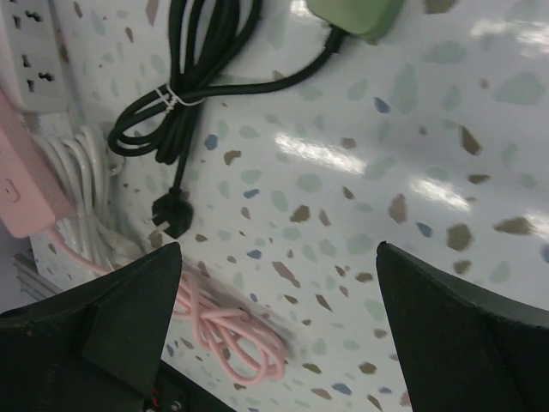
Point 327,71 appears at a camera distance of 213 millimetres.
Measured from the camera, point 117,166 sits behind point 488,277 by 120 millimetres.
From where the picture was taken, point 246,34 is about 220 millimetres away.
